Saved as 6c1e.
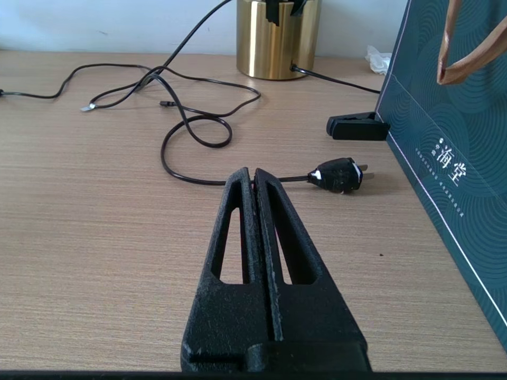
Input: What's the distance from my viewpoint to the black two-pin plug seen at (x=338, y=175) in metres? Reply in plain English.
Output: Roughly 0.299m from the viewpoint.
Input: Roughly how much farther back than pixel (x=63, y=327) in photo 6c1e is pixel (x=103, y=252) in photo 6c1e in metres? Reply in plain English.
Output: 0.045m.
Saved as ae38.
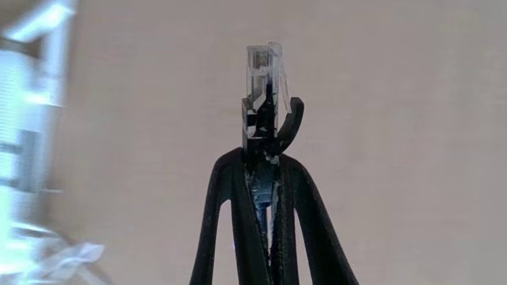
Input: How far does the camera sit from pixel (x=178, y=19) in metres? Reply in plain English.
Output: Maybe 0.349m.
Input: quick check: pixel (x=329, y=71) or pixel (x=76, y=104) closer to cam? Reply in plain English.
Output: Pixel (x=329, y=71) is closest.
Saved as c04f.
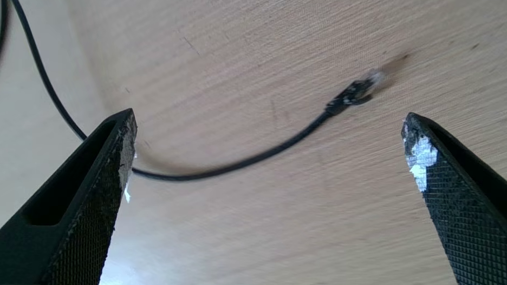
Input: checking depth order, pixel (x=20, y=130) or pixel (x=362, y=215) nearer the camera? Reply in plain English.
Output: It looks like pixel (x=362, y=215) is nearer.
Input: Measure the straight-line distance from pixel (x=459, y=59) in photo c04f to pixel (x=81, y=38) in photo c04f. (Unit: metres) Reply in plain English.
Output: Somewhere around 0.294m.
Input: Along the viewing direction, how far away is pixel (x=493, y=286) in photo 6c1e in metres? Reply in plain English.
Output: 0.222m, roughly.
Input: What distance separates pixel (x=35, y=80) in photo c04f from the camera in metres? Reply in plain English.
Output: Roughly 0.326m.
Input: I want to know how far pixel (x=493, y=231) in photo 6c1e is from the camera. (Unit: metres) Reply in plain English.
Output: About 0.224m.
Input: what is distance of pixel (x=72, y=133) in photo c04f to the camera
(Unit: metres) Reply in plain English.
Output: It's 0.315m away.
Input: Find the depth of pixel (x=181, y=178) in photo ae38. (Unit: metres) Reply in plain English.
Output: Maybe 0.342m.
